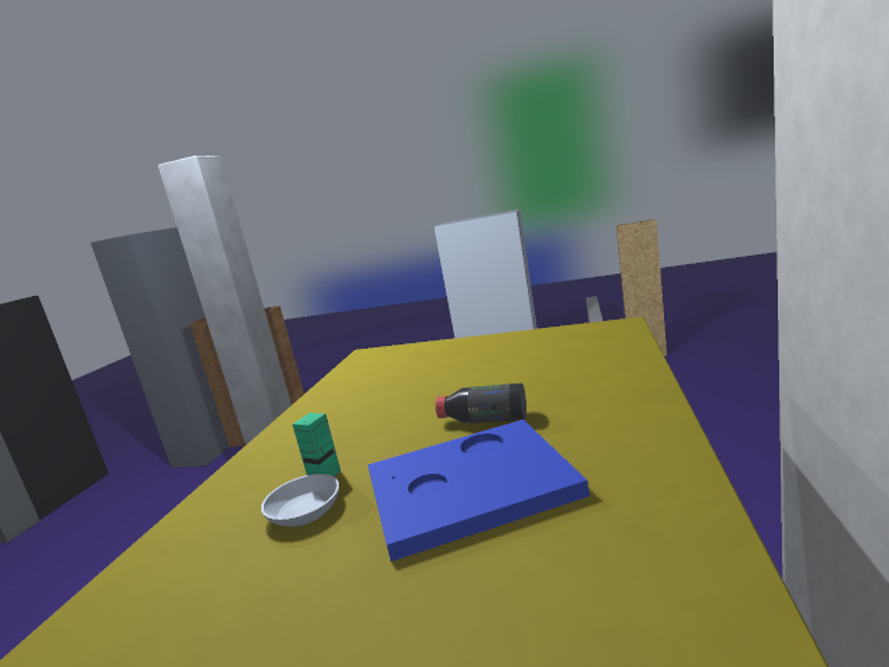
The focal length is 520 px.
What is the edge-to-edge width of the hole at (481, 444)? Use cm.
5.2
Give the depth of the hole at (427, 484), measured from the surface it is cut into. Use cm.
0.7
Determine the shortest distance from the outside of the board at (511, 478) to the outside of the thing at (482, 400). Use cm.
1.7
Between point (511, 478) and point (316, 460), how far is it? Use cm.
24.0
